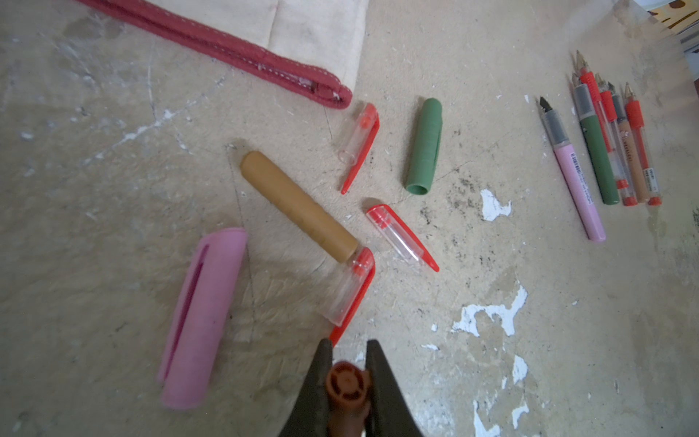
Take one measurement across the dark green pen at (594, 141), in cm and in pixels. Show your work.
Actual size ≈ 13.1 cm
Endpoints: (575, 75), (613, 204)
Size in the image = √((613 − 575)² + (204 − 75)²) = 134 px
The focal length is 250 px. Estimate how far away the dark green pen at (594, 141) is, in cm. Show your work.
Distance from the camera = focal length × actual size / size in the image = 250 × 13.1 / 134 = 24.4 cm
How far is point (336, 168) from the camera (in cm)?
12.8
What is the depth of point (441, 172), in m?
0.16
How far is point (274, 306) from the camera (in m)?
0.11
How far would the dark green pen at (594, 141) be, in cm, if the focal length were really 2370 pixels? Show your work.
Distance from the camera = focal length × actual size / size in the image = 2370 × 13.1 / 134 = 231.7 cm
